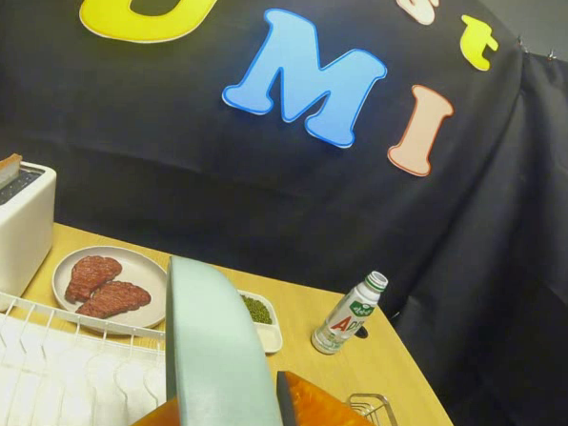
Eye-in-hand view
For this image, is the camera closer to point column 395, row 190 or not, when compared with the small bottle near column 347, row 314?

no

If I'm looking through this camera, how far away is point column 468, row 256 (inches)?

34.8

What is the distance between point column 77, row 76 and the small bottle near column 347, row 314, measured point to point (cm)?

72.9

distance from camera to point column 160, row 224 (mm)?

674

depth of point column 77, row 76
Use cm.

47.6

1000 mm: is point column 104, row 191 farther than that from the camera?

no

